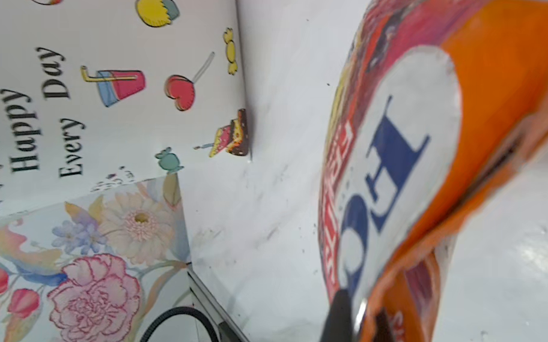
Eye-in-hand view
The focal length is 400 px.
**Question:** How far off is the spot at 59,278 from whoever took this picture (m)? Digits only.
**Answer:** 0.812

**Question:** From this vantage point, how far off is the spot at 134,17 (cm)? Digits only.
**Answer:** 29.5

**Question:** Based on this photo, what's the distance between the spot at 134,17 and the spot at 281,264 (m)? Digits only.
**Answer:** 0.245

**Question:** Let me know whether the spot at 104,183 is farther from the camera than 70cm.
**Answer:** nope

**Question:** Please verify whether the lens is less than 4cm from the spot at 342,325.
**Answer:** nope

